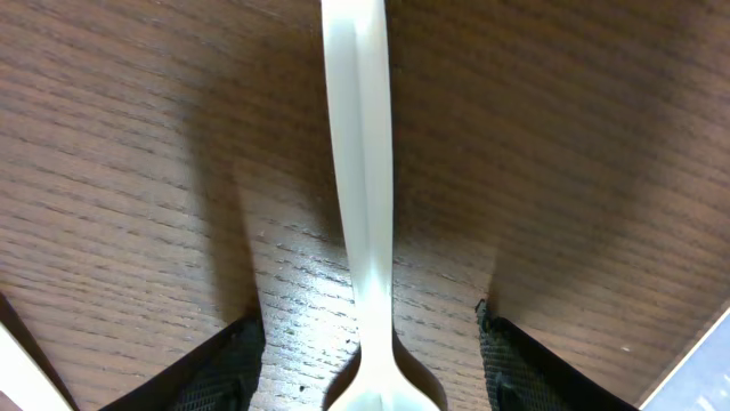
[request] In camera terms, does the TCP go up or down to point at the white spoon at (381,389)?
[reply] down
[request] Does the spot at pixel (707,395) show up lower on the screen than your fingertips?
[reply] yes
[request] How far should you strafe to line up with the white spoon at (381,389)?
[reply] 0.005 meters to the right
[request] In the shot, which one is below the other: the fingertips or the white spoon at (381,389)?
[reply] the white spoon at (381,389)
